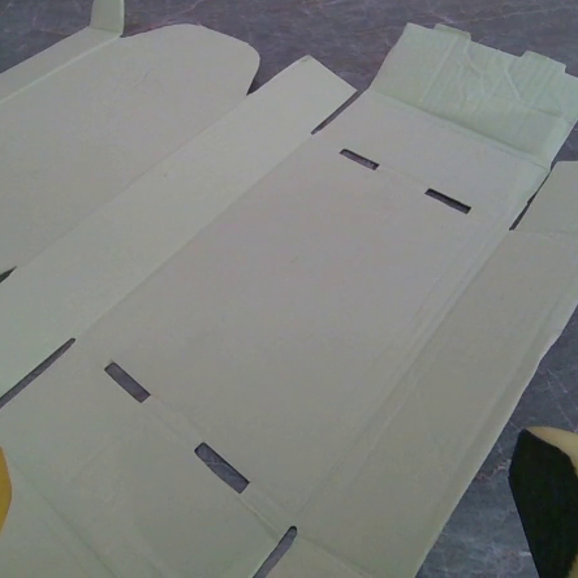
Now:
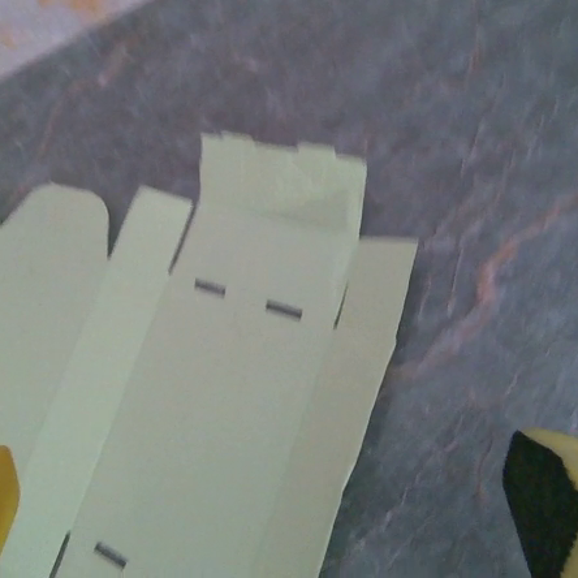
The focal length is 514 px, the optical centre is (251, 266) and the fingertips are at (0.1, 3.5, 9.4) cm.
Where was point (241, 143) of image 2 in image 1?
[453, 39]
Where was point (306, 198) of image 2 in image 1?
[505, 111]
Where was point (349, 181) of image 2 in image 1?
[566, 104]
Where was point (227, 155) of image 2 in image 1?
[429, 46]
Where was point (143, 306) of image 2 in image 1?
[271, 150]
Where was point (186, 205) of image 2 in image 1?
[350, 87]
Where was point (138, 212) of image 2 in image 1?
[294, 74]
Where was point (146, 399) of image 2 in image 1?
[243, 231]
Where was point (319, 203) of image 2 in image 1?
[518, 119]
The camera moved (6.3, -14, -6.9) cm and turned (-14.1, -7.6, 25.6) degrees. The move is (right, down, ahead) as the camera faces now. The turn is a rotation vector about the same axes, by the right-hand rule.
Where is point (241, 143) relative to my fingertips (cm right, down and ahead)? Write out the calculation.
In image 1: (453, 39)
Lens distortion: small
With the camera's turn undone = (453, 39) rotated by (14.1, 7.6, -25.6) degrees = (398, -255)
Disparity in y = -255 - 143 = -398 px
Pixels from centre = -255 - 266 = -521 px
Depth = (focal length * move down - pixels from centre * move ahead) / disparity = (514 * (-14) - (-521) * (-6.9)) / (-398) = (-7196 - 3594.9) / (-398) = -10790.9 / (-398) = 27.1 cm
Right of the camera = (x - centre x) * depth / focal length = (241 - 251) * 27.1 / 514 = -0.5 cm
Down from the camera = (y - centre y) * depth / focal length = (143 - 266) * 27.1 / 514 = -6.5 cm
From the fingertips = (right, down, depth) - fingertips = (-0.5, -6.5, 27.1) - (0.1, 3.5, 9.4) = (-0.6, -10.0, 17.7) cm
Between the fingers? no
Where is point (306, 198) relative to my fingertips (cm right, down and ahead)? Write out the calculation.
In image 1: (505, 111)
Lens distortion: small
With the camera's turn undone = (505, 111) rotated by (14.1, 7.6, -25.6) degrees = (493, -197)
Disparity in y = -197 - 198 = -395 px
Pixels from centre = -197 - 266 = -463 px
Depth = (focal length * move down - pixels from centre * move ahead) / disparity = (514 * (-14) - (-463) * (-6.9)) / (-395) = (-7196 - 3194.7) / (-395) = -10390.7 / (-395) = 26.3 cm
Right of the camera = (x - centre x) * depth / focal length = (306 - 251) * 26.3 / 514 = 2.8 cm
Down from the camera = (y - centre y) * depth / focal length = (198 - 266) * 26.3 / 514 = -3.5 cm
From the fingertips = (right, down, depth) - fingertips = (2.8, -3.5, 26.3) - (0.1, 3.5, 9.4) = (2.7, -7.0, 16.9) cm
Between the fingers? no
